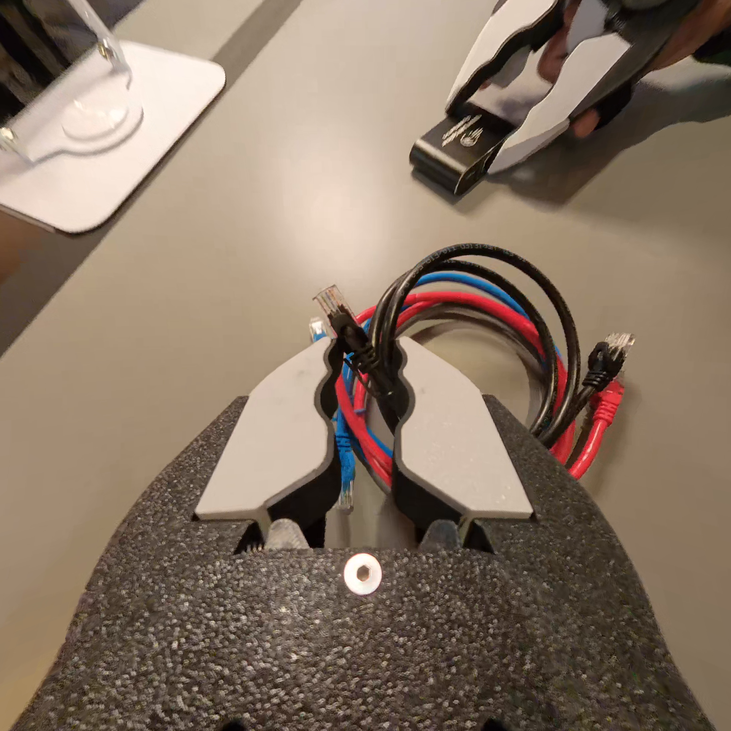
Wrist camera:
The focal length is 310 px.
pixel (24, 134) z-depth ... 11.7 inches
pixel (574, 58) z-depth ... 7.8 inches
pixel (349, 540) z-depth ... 6.9 inches
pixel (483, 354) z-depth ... 8.1 inches
